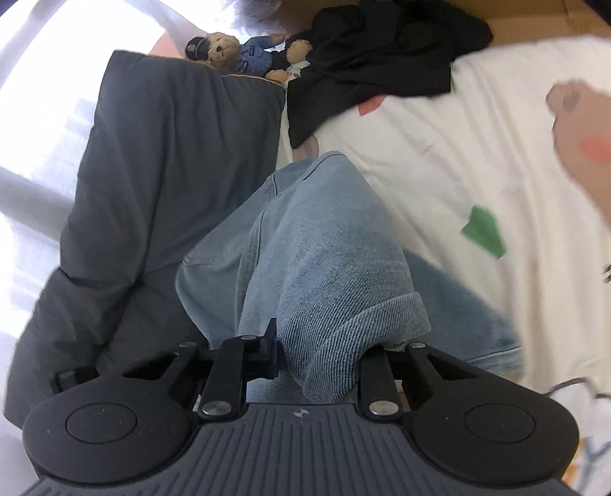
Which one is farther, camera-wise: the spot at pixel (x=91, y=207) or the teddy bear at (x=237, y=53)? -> the teddy bear at (x=237, y=53)
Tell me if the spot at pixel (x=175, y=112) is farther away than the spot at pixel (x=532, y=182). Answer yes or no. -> yes
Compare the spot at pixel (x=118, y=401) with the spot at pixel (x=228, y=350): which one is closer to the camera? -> the spot at pixel (x=118, y=401)
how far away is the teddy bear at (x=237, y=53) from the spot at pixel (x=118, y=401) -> 27.2 in
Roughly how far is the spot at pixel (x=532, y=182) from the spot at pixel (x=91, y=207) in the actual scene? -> 26.2 in
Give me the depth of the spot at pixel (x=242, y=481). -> 1.4 in
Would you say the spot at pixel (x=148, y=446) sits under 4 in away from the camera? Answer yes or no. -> yes
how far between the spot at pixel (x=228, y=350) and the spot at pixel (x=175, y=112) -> 20.4 in
